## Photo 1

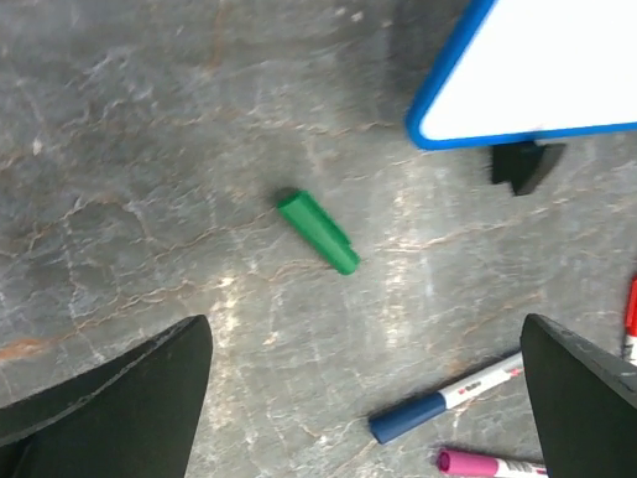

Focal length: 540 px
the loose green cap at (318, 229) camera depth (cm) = 20.9
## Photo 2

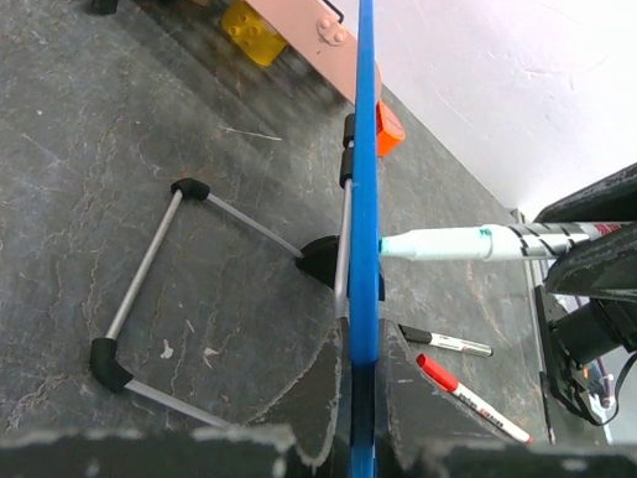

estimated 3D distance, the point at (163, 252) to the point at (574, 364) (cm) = 50.9
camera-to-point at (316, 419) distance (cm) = 7.9
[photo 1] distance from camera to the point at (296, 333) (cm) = 22.5
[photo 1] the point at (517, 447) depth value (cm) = 30.8
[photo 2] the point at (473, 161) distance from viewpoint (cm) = 84.8
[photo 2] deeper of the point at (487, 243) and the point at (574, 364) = point at (574, 364)
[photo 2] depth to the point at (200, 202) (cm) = 36.2
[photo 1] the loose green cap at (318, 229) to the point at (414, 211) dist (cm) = 5.4
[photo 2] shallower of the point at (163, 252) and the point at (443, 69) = point at (163, 252)
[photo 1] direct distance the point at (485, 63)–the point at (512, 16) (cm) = 1.9
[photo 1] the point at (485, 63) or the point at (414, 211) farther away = point at (414, 211)
